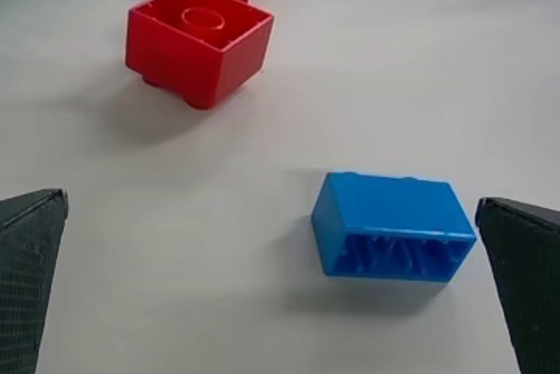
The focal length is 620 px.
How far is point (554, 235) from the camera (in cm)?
8.1
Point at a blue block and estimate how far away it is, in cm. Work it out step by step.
Pixel: (380, 227)
Endpoints: (391, 277), (396, 178)
Apparent size = √((396 − 391)² + (277 − 178)²) = 99 px
True size ≈ 2.4 cm
Distance = focal length × true size ÷ apparent size = 620 × 2.4 ÷ 99 = 15.0 cm
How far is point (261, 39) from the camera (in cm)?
18.9
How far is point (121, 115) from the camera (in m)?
0.179
